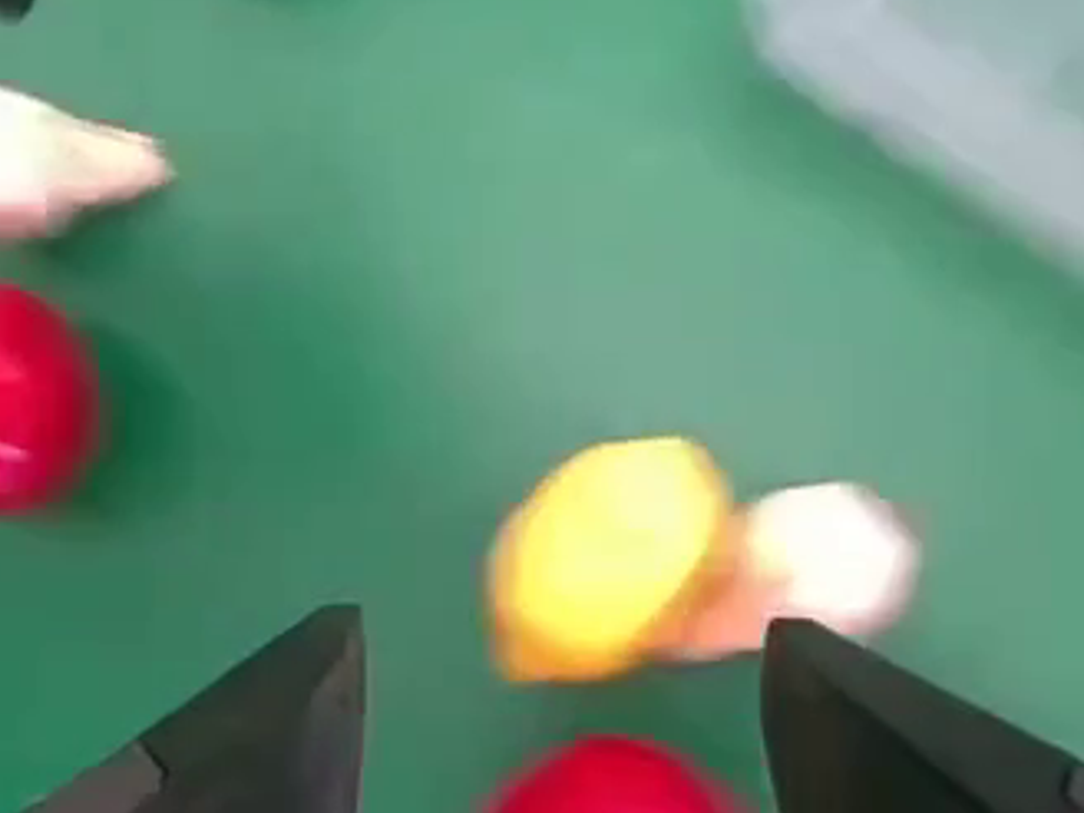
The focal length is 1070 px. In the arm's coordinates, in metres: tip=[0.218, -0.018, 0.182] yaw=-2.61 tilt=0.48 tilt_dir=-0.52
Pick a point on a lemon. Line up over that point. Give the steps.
Lemon: at (609, 550)
Where the gripper would land: (673, 581)
Gap right in the image ≈ -0.014 m
Gap up in the image ≈ 0.007 m
Image right, in the arm's axes = (cos(yaw), sin(yaw)) = (cos(-2.61), sin(-2.61)) = (-0.862, -0.507)
Image up, in the arm's axes = (-sin(yaw), cos(yaw)) = (0.507, -0.862)
Move = gap right * image right + gap up * image up = -0.014 * (-0.862, -0.507) + 0.007 * (0.507, -0.862) = (0.016, 0.001) m
New position = tip + move = (0.218, -0.018) + (0.016, 0.001) = (0.234, -0.017) m
Distance to move = sqrt(0.016^2 + 0.001^2) = 0.016 m
Lined up before the move (within 0.02 m)? 0.016 < 0.02, so yes
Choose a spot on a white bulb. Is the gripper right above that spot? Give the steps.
White bulb: at (831, 560)
Where the gripper would land: (673, 581)
Gap right in the image ≈ 0.035 m
Gap up in the image ≈ 0.005 m
Image right, in the arm's axes = (cos(yaw), sin(yaw)) = (cos(-2.61), sin(-2.61)) = (-0.862, -0.507)
Image up, in the arm's axes = (-sin(yaw), cos(yaw)) = (0.507, -0.862)
Move = gap right * image right + gap up * image up = 0.035 * (-0.862, -0.507) + 0.005 * (0.507, -0.862) = (-0.028, -0.022) m
New position = tip + move = (0.218, -0.018) + (-0.028, -0.022) = (0.190, -0.040) m
Distance to move = sqrt((-0.028)^2 + (-0.022)^2) = 0.036 m
Lined up (within 0.02 m)? 0.036 >= 0.02, so no
